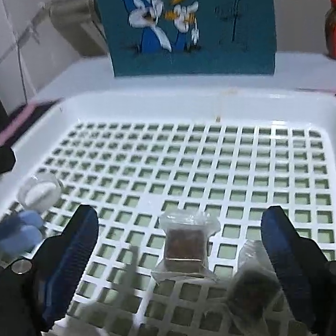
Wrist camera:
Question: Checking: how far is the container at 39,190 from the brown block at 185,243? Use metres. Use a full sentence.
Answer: The direct distance between the container at 39,190 and the brown block at 185,243 works out to 0.155 m.

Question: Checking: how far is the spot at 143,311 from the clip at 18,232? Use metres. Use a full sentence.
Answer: The direct distance between the spot at 143,311 and the clip at 18,232 works out to 0.108 m.

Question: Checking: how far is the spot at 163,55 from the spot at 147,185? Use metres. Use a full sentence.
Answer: The direct distance between the spot at 163,55 and the spot at 147,185 works out to 0.258 m.

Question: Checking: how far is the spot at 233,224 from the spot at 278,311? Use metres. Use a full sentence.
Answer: The direct distance between the spot at 233,224 and the spot at 278,311 works out to 0.068 m.

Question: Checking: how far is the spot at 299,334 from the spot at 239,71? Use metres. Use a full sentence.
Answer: The direct distance between the spot at 299,334 and the spot at 239,71 works out to 0.347 m.

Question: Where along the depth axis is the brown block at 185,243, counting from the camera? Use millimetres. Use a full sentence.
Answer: In camera coordinates, the brown block at 185,243 has a depth of 163 mm.

